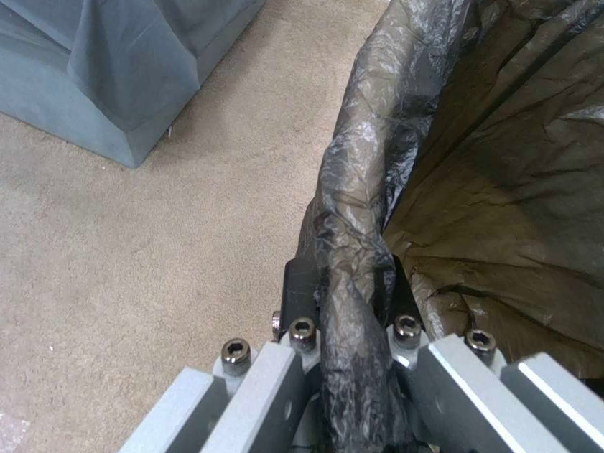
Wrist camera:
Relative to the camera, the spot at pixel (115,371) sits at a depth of 20 inches.
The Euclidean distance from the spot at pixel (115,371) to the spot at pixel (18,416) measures 5 inches.
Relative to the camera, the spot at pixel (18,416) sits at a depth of 18 inches.
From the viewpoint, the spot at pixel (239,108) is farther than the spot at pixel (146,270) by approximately 8 inches.
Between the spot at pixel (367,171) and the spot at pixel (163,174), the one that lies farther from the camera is the spot at pixel (163,174).
